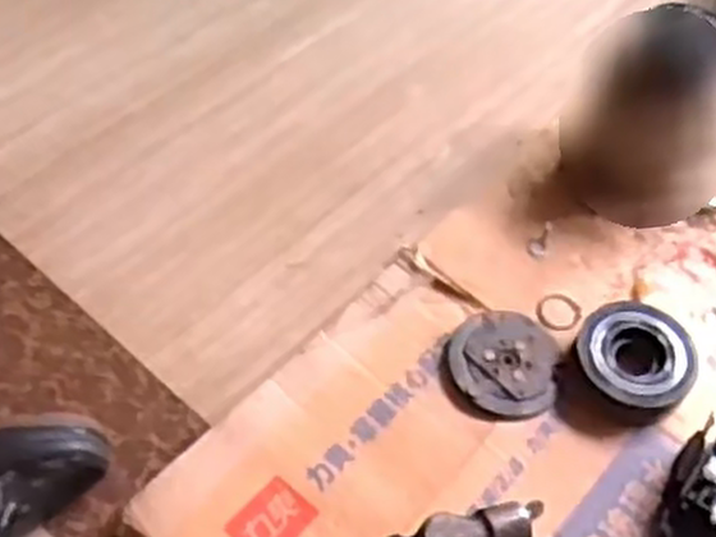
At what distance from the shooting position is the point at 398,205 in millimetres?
1018

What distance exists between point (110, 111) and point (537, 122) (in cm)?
46.3

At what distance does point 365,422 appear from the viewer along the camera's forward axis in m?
0.846

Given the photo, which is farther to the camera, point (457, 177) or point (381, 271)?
point (457, 177)

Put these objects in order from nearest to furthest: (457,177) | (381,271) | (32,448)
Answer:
(32,448) < (381,271) < (457,177)

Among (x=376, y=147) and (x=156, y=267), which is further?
(x=376, y=147)

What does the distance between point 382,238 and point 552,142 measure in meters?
0.226

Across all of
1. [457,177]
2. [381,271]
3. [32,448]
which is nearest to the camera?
[32,448]

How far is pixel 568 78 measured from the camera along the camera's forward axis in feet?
3.691

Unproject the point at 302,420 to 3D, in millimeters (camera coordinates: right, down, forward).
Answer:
(-47, 127, 841)

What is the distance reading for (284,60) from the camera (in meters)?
1.137

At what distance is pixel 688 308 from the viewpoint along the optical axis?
939mm

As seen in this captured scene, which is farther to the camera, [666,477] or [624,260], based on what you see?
[624,260]

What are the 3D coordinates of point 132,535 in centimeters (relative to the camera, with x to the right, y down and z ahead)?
(-17.7, 20.9, 78.6)

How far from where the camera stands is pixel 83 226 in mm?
994

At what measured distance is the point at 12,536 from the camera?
2.510ft

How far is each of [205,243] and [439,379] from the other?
0.902 ft

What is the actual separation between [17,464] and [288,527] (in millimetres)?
215

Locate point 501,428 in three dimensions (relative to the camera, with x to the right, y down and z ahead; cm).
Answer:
(12.2, 13.6, 84.6)

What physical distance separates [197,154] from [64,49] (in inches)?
9.04

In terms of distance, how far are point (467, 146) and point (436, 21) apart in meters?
0.215

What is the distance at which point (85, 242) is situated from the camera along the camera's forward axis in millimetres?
985

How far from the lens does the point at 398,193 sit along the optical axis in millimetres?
1026
